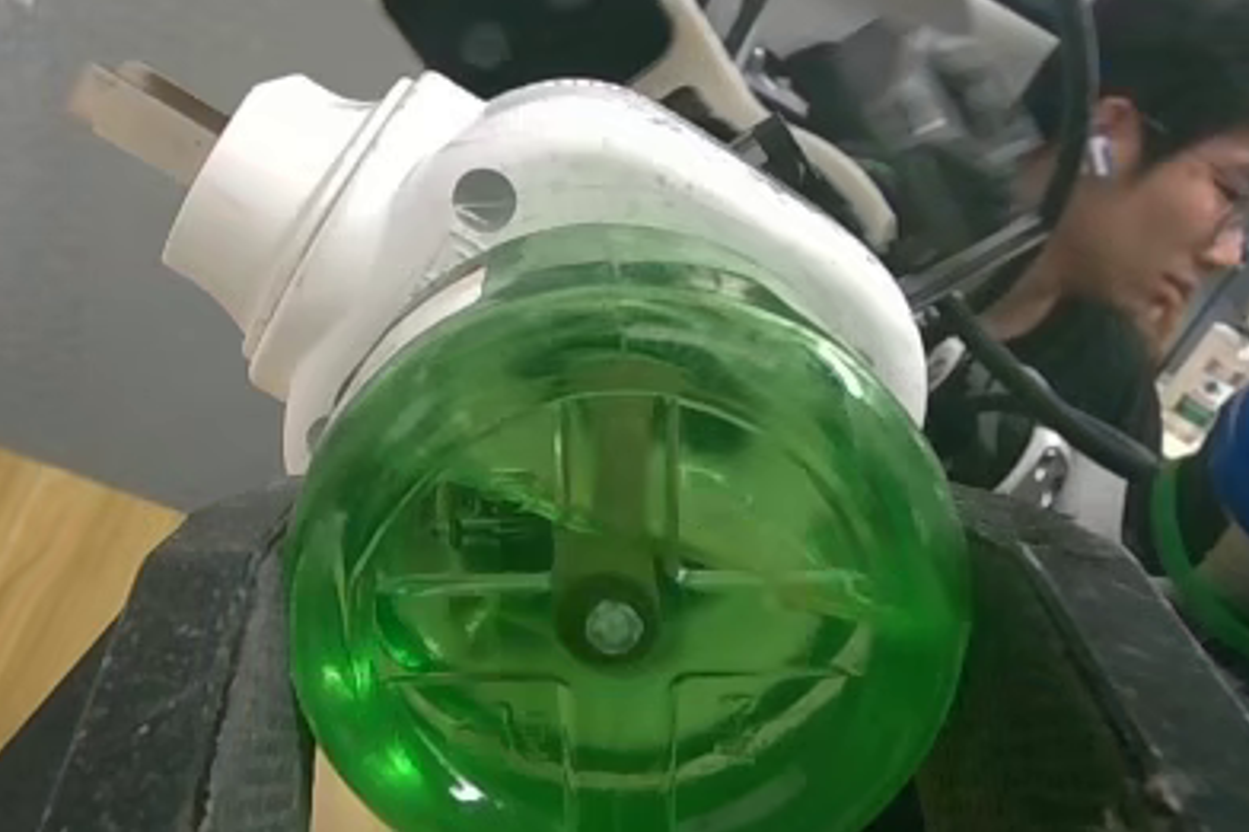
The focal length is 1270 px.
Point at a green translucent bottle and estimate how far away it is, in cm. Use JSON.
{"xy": [632, 562], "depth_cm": 8.2}
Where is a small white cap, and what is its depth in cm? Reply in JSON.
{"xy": [240, 218], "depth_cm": 12.1}
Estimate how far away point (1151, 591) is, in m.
0.073
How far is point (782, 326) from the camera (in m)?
0.078
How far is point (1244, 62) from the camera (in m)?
0.894
